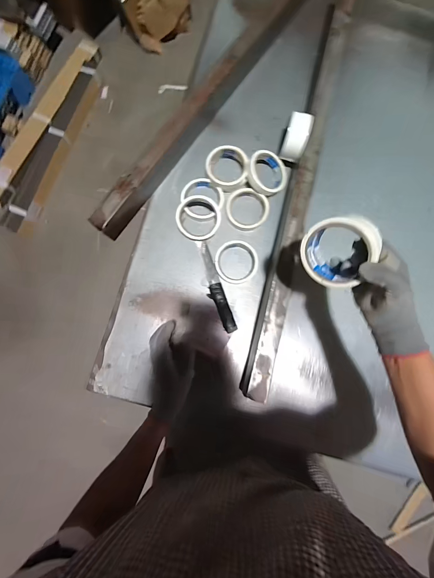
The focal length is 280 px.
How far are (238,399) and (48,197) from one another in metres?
1.24

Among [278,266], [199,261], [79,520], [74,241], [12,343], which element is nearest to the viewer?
[79,520]

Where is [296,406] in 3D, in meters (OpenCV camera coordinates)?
(0.163, 0.241, 0.572)

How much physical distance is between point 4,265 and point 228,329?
3.592 feet

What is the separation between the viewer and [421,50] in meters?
0.67

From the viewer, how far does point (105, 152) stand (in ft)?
4.48

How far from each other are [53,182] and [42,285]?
0.48 m

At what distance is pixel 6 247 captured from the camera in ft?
3.86

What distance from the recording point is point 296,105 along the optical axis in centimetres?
63.5

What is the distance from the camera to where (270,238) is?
0.61 m

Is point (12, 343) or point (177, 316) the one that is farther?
point (12, 343)

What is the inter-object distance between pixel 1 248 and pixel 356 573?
1445 millimetres

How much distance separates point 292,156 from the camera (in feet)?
1.93

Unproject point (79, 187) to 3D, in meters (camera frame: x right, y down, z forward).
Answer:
(-0.649, -0.478, 1.322)

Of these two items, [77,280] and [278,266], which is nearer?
[278,266]

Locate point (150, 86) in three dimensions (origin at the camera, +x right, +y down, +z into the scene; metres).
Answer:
(-0.330, -1.006, 1.391)

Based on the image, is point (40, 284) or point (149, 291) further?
point (40, 284)

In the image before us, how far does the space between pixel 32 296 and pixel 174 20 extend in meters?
1.47

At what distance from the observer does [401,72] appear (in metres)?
0.69

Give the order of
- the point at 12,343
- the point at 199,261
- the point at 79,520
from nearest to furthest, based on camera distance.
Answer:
the point at 79,520, the point at 199,261, the point at 12,343

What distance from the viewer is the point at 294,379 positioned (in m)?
0.58

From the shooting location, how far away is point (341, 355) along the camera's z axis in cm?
59.2

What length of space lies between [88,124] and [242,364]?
1.37m
